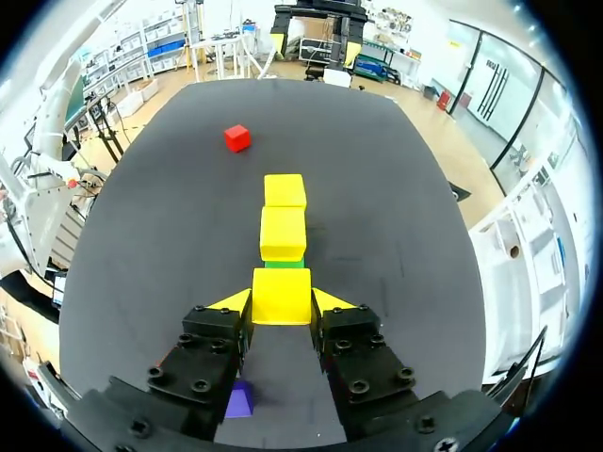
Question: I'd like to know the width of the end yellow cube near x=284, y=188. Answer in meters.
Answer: My estimate is 0.030 meters.

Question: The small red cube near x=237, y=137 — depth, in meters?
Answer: About 0.278 meters.

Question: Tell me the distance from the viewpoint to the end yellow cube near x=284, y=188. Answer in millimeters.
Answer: Its depth is about 149 millimeters.

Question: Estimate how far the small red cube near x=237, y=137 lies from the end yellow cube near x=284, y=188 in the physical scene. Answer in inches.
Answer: Straight line: 7.1 inches.

